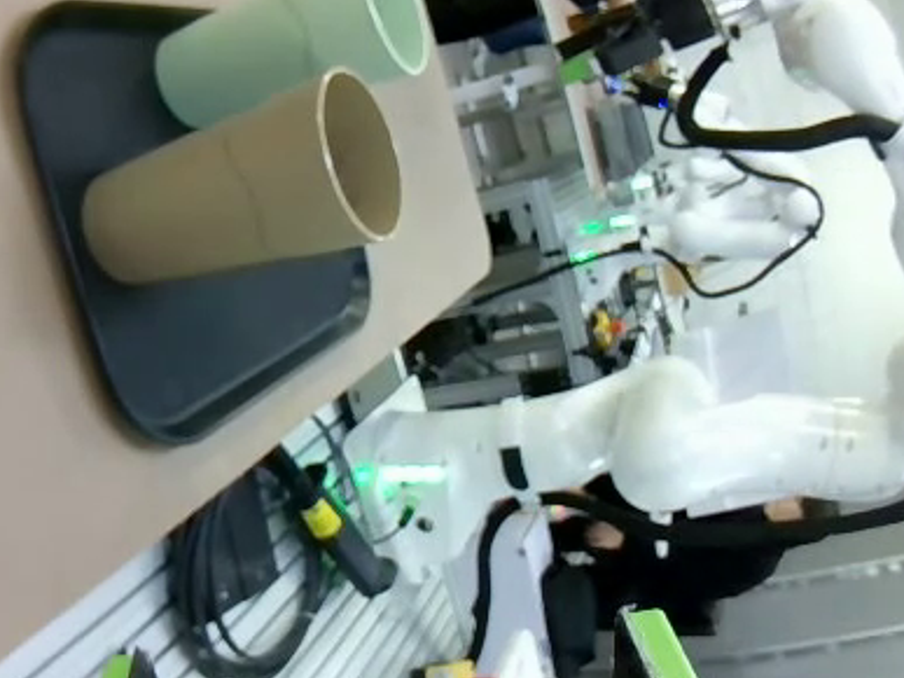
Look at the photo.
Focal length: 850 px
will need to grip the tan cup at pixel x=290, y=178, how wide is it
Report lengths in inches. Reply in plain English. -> The tan cup at pixel x=290, y=178 is roughly 2.8 inches across.
